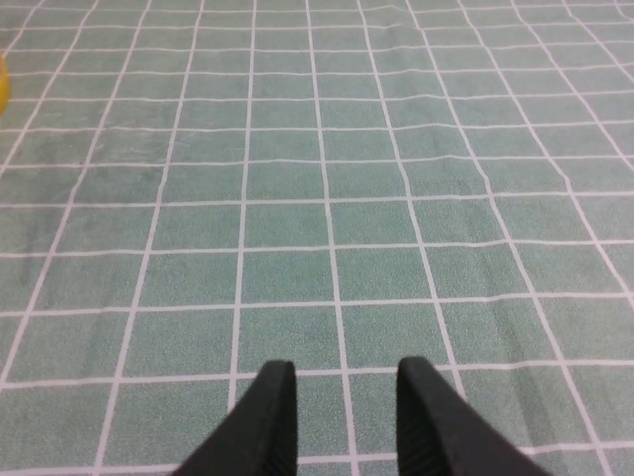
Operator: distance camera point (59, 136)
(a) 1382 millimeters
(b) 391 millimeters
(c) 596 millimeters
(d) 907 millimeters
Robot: b
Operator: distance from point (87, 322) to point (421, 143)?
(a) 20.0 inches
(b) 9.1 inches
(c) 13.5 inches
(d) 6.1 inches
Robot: b
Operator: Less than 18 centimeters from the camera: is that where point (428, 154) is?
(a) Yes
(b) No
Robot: b
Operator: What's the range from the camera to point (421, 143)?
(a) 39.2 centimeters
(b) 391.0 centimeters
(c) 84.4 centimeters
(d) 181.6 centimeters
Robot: a
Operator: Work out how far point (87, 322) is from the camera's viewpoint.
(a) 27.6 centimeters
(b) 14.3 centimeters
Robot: a
